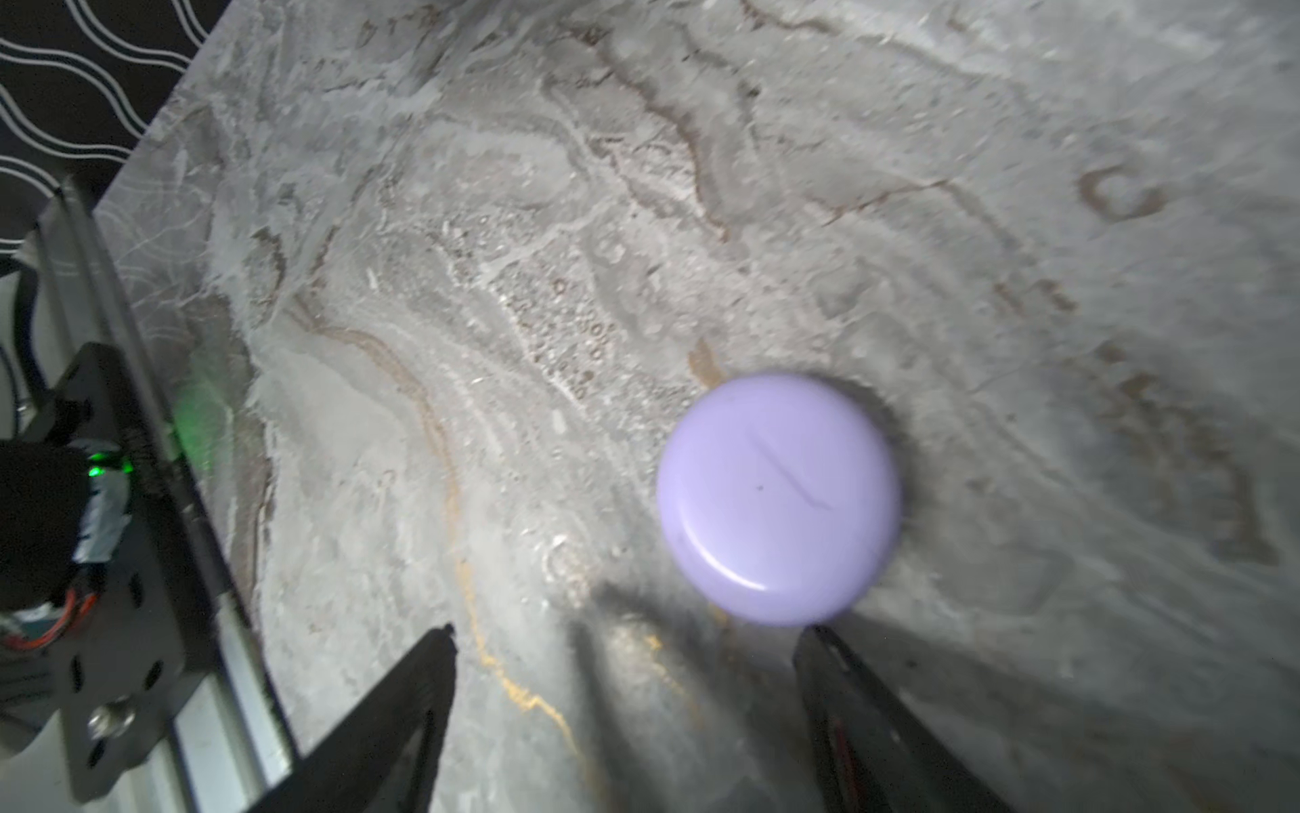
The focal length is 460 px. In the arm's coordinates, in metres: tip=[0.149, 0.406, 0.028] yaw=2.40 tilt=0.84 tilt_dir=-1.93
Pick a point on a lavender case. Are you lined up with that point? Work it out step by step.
Lavender case: pixel (779, 498)
Where the gripper would land if lowered vertically: (652, 636)
Gap right in the picture ≈ 0.035 m
Gap up in the picture ≈ 0.029 m
Picture right, in the arm's axes = (cos(yaw), sin(yaw)) = (cos(2.40), sin(2.40)) = (-0.737, 0.675)
Picture up, in the arm's axes = (-sin(yaw), cos(yaw)) = (-0.675, -0.737)
Move = gap right * picture right + gap up * picture up = 0.035 * (-0.737, 0.675) + 0.029 * (-0.675, -0.737) = (-0.045, 0.002) m
New position = tip + move = (0.149, 0.406) + (-0.045, 0.002) = (0.104, 0.408) m
Distance to move = sqrt((-0.045)^2 + 0.002^2) = 0.045 m
Lined up (within 0.02 m)? 0.045 >= 0.02, so no
